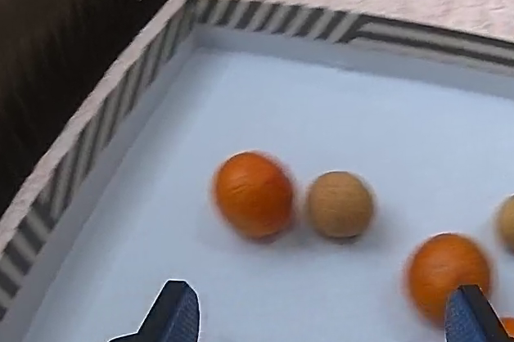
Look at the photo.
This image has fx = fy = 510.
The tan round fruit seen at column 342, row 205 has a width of 0.03 m.
